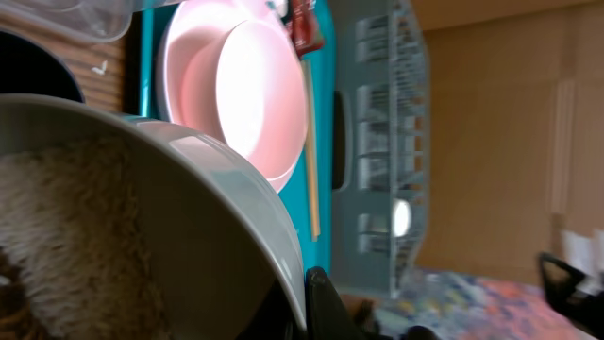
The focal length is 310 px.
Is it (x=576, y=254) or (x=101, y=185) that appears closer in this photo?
(x=101, y=185)

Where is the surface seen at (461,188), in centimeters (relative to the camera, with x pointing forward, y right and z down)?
(96.2, 49.7, 5.5)

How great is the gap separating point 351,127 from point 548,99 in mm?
759

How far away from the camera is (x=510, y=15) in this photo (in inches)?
34.69

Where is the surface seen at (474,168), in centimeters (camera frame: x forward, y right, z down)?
(94.5, 53.0, -0.7)

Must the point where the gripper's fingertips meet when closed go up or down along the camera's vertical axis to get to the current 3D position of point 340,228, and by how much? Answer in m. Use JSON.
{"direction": "down", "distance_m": 0.054}

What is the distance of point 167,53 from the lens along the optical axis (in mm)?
184

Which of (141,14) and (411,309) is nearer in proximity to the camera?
(141,14)

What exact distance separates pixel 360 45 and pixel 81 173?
0.42m

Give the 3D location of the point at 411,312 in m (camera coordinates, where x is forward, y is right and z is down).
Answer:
(1.025, 0.366, 0.475)

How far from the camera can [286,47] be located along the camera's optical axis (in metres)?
0.25

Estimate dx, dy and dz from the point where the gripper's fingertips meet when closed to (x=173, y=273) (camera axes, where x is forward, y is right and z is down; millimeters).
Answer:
(28, -51, 8)

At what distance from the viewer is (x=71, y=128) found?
0.09 m

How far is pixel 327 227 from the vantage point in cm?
45.5

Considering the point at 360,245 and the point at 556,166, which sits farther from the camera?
the point at 556,166

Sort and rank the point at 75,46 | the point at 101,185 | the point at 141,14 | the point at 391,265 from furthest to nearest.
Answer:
the point at 391,265, the point at 141,14, the point at 75,46, the point at 101,185

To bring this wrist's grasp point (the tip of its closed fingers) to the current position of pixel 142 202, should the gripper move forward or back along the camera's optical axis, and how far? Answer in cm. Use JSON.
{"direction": "forward", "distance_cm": 2.1}

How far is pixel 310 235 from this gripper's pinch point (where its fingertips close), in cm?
32.7

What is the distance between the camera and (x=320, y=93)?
44.0 cm

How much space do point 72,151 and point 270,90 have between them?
0.638 ft

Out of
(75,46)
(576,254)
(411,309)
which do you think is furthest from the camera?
(411,309)

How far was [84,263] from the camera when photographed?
0.12 meters

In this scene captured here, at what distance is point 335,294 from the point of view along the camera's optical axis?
0.242ft

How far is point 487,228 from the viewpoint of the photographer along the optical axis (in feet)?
3.05

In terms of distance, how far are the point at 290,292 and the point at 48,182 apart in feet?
0.31

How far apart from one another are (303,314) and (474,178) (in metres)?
1.03

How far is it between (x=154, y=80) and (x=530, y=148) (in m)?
1.02
